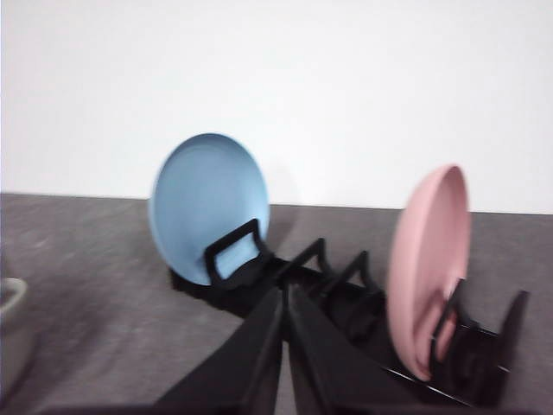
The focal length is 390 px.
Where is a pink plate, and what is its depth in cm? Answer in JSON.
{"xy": [429, 259], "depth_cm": 41.2}
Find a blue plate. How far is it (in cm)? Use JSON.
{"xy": [210, 189], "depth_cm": 53.7}
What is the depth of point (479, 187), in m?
0.706
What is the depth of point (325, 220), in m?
0.710
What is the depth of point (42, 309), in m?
0.508
